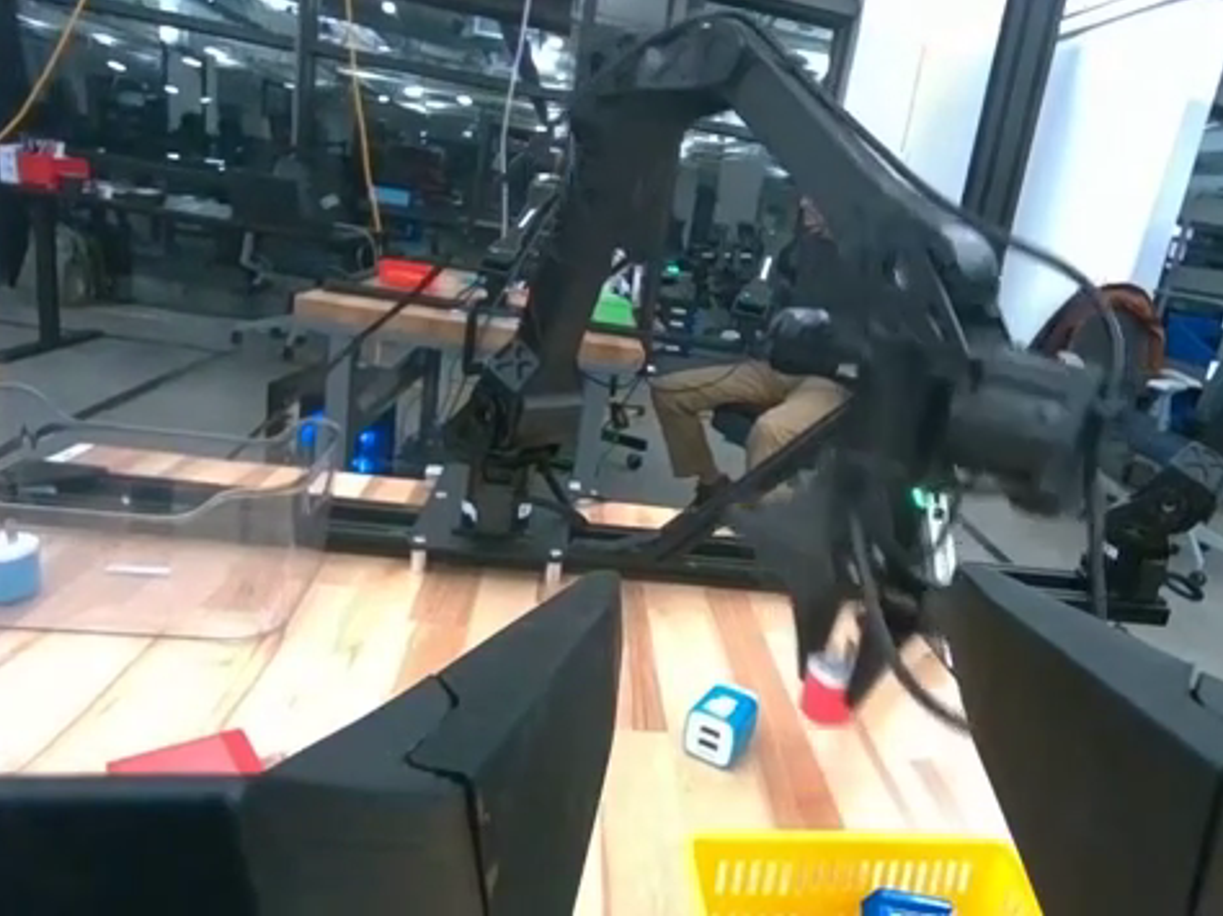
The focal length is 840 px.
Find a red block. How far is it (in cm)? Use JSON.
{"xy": [218, 752], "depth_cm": 38.8}
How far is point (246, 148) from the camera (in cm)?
415.6
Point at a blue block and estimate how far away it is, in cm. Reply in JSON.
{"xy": [723, 713], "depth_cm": 48.9}
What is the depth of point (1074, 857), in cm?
7.7
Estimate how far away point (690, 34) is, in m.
0.51
